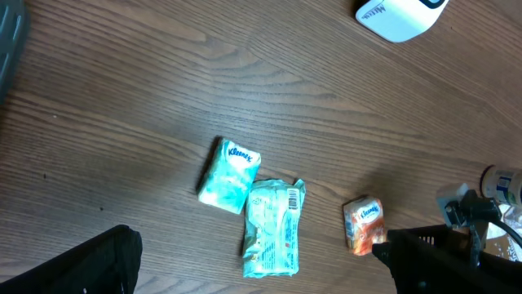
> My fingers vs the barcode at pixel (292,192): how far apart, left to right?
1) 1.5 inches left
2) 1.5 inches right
2)
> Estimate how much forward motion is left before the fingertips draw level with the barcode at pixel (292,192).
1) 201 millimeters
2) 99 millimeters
1)
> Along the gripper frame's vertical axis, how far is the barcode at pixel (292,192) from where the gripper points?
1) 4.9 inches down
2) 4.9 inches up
1)
